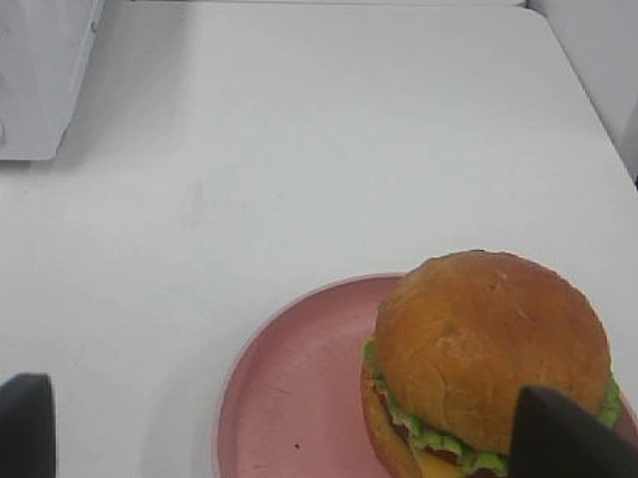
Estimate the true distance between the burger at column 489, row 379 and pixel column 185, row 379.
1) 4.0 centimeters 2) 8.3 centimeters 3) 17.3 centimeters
3) 17.3 centimeters
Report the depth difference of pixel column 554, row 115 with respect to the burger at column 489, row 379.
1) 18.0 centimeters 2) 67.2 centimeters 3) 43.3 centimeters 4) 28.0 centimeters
4) 28.0 centimeters
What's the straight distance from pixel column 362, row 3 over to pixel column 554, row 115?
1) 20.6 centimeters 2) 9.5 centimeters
1) 20.6 centimeters
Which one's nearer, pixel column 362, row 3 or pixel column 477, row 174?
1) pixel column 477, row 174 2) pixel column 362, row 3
1) pixel column 477, row 174
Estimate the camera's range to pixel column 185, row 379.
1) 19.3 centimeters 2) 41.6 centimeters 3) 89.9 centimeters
2) 41.6 centimeters
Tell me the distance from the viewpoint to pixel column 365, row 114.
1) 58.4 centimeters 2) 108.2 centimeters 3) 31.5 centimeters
1) 58.4 centimeters
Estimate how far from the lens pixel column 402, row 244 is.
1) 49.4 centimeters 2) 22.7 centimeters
1) 49.4 centimeters
